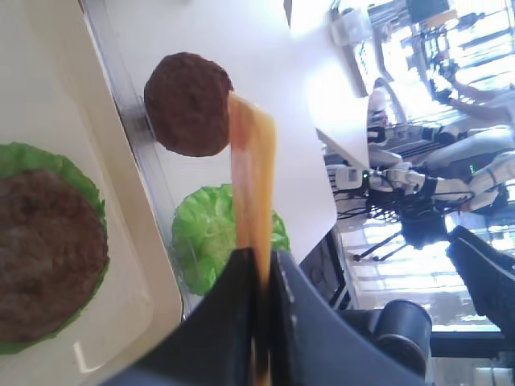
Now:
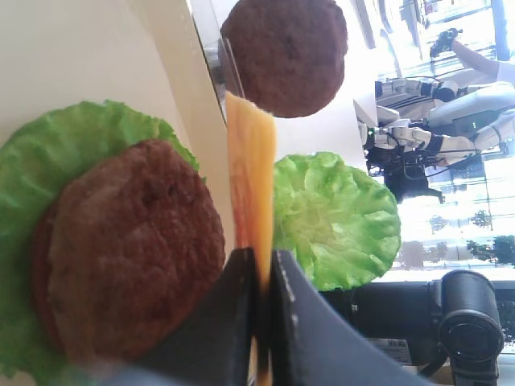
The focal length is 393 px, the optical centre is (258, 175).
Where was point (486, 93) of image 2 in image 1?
[483, 136]
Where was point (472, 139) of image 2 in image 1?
[467, 181]
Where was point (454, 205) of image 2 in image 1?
hidden
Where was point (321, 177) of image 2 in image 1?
[227, 205]
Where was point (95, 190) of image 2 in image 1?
out of view
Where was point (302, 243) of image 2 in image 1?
[218, 262]
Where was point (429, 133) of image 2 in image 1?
[423, 176]
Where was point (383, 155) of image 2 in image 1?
[384, 198]
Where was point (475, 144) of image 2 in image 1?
[470, 186]
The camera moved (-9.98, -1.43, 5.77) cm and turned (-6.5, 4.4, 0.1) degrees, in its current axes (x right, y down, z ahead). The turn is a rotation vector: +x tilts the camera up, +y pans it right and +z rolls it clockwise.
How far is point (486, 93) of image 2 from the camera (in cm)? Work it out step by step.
In image 1: (483, 136)
Lens distortion: small
Without the rotation = (483, 136) rotated by (6.5, -4.4, -0.1) degrees = (448, 92)
Disparity in x = 448 - 486 = -38 px
Pixels from centre = 448 - 258 = 190 px
Depth = (focal length * move right - pixels from centre * move ahead) / disparity = (393 * (-9.98) - 190 * 5.77) / (-38) = (-3922.14 - 1096.3) / (-38) = -5018.44 / (-38) = 132.1 cm
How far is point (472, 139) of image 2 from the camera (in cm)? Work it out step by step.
In image 1: (467, 181)
Lens distortion: small
Without the rotation = (467, 181) rotated by (6.5, -4.4, -0.1) degrees = (431, 137)
Disparity in x = 431 - 472 = -41 px
Pixels from centre = 431 - 258 = 173 px
Depth = (focal length * move right - pixels from centre * move ahead) / disparity = (393 * (-9.98) - 173 * 5.77) / (-41) = (-3922.14 - 998.21) / (-41) = -4920.35 / (-41) = 120.0 cm
